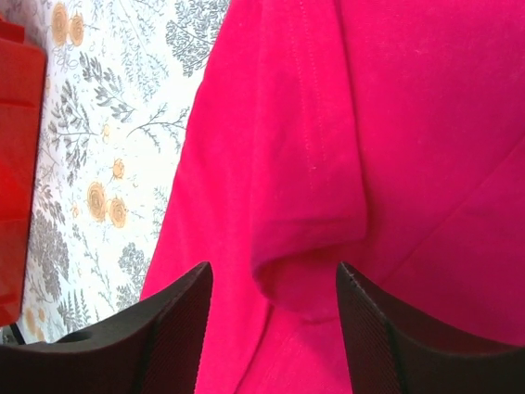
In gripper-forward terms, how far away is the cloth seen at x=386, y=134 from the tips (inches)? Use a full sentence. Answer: Measured along the approach axis, the fingertips are short of the cloth seen at x=386, y=134 by 1.8 in.
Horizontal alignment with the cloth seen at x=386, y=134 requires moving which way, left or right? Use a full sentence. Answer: From the hand's current position, the cloth seen at x=386, y=134 is to the right.
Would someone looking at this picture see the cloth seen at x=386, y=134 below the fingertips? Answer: No.
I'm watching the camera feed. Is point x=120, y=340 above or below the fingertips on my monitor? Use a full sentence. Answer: In the photo, point x=120, y=340 is below the fingertips.
